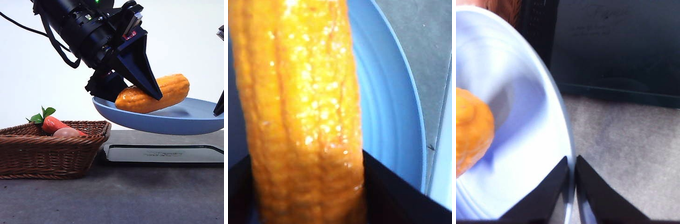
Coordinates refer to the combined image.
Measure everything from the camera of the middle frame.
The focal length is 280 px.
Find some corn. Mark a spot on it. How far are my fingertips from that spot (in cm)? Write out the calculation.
Where the fingertips would meet: at (310, 157), depth ≈ 12.3 cm
Corn: at (298, 102), depth ≈ 9.4 cm
Forward = object depth − fingertip depth = 9.4 − 12.3 = -2.9 cm
Right of the fingertips ≈ -0.4 cm
Down from the fingertips ≈ -2.6 cm
Distance = √(forward² + right² + down²) = √((-2.9)² + (-0.4)² + (-2.6)²) = 3.9 cm
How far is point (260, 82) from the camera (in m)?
0.097
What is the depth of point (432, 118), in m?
0.308
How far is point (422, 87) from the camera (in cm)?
31.5
